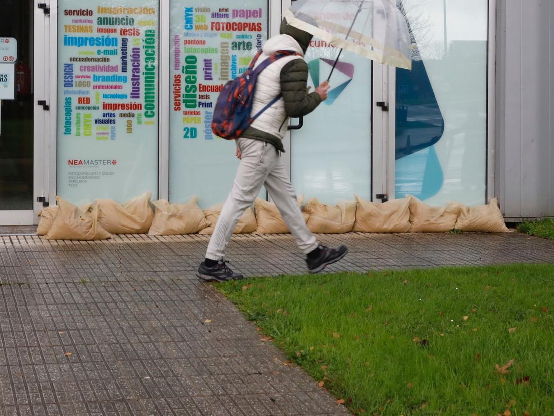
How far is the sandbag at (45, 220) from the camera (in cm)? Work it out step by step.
Edge pixels: (51, 205), (39, 235)
Real span: about 30.4 cm
Apparent span = sqrt((51 - 39)^2 + (235 - 205)^2) = 32 px
Focal length: about 920 px
Depth = focal length * real span / apparent span = 920 * 30.4 / 32 = 874.0 cm
